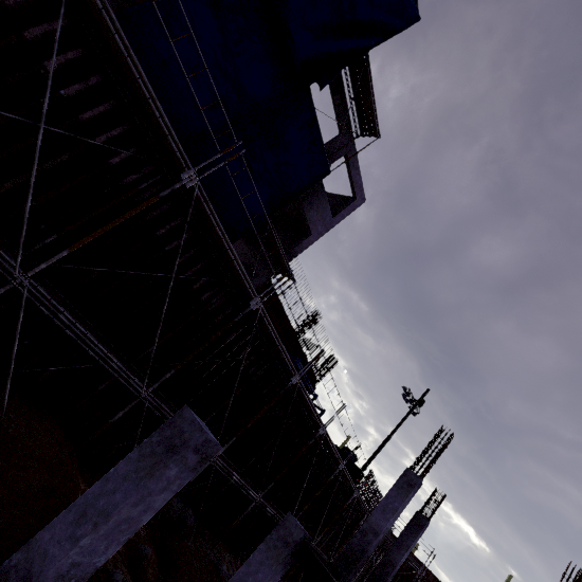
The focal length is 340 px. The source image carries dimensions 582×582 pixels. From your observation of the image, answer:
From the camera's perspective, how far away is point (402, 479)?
1232 centimetres

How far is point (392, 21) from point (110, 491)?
19843 mm

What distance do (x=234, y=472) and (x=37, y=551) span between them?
883 cm

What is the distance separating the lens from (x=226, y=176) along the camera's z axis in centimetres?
1340

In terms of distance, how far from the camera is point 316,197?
62.6 ft

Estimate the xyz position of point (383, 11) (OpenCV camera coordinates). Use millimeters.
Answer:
(4073, -12337, 15233)

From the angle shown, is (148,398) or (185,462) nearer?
(185,462)

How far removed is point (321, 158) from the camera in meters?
16.1

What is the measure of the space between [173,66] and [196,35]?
4.26 feet

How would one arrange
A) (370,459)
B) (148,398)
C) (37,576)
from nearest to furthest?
(37,576) < (148,398) < (370,459)

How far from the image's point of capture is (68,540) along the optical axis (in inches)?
159

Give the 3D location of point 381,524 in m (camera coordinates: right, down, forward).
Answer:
(3.10, 8.04, 11.51)

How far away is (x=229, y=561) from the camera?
13.9 m

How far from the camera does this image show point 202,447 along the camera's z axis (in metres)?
4.72

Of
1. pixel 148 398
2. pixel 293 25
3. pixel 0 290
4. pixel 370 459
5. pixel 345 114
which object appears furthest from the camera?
pixel 370 459

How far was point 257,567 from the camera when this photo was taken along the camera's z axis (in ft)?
24.5

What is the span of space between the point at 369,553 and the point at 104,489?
10690mm

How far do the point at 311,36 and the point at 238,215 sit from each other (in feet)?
24.0

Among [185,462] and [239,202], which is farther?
[239,202]

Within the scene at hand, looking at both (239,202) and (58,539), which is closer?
(58,539)

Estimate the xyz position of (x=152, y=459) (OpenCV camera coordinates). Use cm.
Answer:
(-187, 228, 451)

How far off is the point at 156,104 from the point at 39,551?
7.58 m

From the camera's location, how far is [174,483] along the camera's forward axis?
4.60 meters
